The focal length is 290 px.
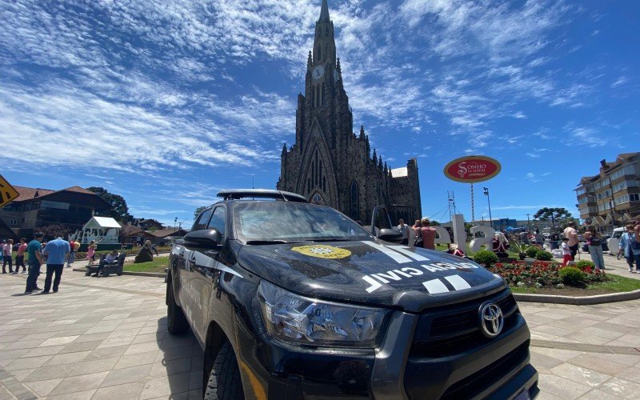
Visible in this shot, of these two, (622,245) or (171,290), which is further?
(622,245)

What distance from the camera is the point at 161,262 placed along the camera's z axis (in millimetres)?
17328

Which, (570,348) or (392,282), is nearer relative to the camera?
(392,282)

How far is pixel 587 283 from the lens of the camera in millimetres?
7211

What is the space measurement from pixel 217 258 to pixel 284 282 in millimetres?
1061

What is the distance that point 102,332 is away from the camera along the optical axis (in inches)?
188

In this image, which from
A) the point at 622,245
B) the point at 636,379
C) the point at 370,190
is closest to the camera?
the point at 636,379

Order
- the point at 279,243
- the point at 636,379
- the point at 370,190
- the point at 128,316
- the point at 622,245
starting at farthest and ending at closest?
the point at 370,190 → the point at 622,245 → the point at 128,316 → the point at 636,379 → the point at 279,243

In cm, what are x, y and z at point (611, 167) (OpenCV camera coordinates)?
(4954, -550, 4919)

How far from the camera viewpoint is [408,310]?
4.47ft

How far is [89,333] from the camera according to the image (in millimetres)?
4738

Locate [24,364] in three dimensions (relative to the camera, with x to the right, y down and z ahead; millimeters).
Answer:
(-3609, 2007, 3535)

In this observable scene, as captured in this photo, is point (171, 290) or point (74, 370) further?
point (171, 290)

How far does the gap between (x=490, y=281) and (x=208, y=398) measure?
1.91 meters

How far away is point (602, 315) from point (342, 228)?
556 cm

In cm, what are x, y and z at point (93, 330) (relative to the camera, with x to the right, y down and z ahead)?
(-386, 221, 492)

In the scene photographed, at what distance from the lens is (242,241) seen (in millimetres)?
2303

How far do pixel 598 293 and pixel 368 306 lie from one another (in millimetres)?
7904

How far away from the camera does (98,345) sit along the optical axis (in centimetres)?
418

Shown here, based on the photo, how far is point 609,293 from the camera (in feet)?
20.9

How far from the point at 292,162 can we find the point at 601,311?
48.6 m

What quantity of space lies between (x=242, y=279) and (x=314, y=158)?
48.1 meters

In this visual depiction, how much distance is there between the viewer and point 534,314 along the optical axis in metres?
5.28
